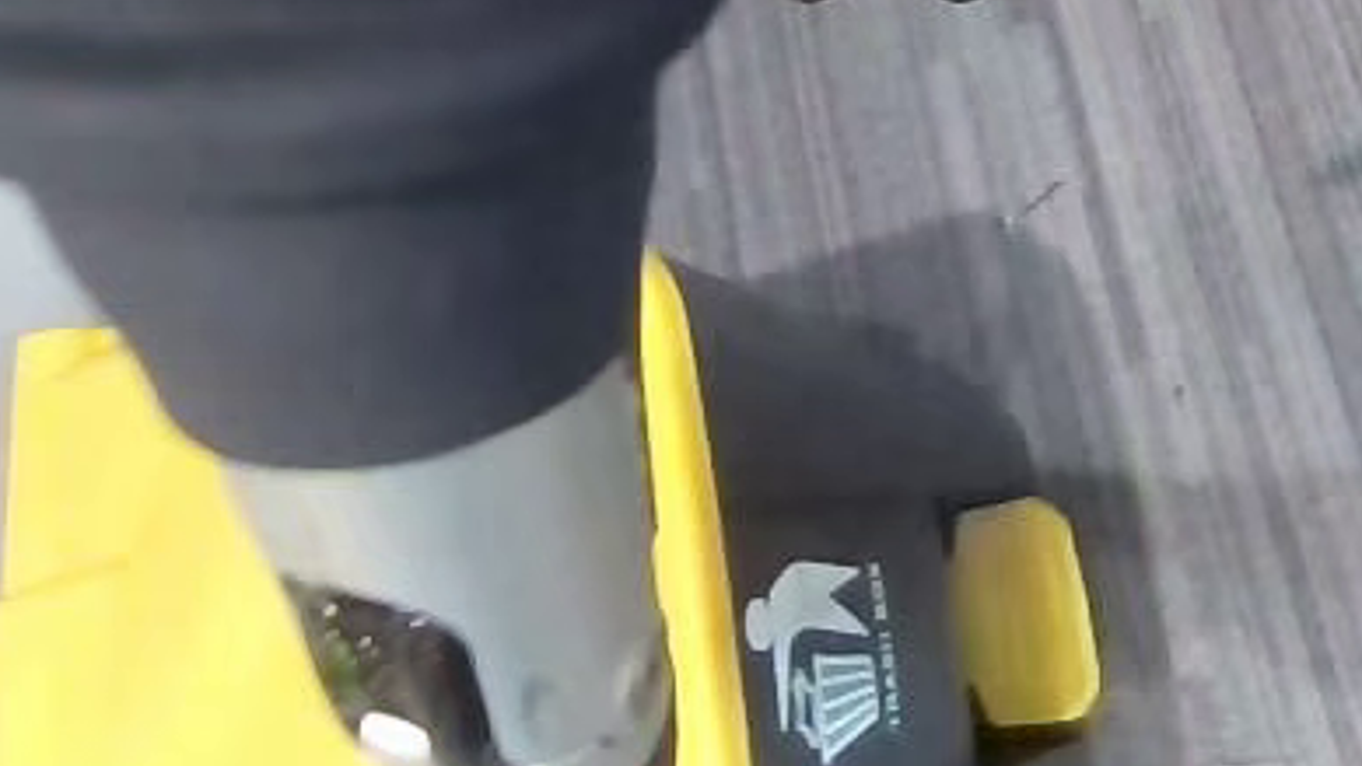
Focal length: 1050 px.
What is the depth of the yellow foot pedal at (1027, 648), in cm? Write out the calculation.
Physical span ≈ 11.8 cm
Edges: (1001, 506), (1042, 726)
Span in the image = √((1042 − 1001)² + (726 − 506)²) = 224 px
Distance from the camera = focal length × physical span ÷ span in the image = 1050 × 11.8 ÷ 224 = 55.3 cm
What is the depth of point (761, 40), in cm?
81.1
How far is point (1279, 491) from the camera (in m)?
0.561
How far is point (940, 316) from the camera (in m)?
0.673
